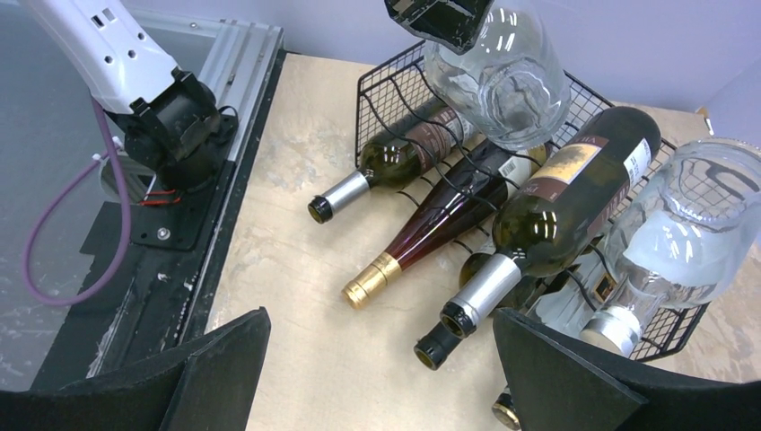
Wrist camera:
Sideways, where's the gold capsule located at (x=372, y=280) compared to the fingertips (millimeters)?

left by 10 mm

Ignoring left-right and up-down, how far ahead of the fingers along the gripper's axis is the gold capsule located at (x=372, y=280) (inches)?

approx. 6.7 in

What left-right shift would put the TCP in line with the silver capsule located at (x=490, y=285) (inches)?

right by 3.2 in

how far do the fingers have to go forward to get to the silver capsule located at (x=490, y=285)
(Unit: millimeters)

approx. 99 mm

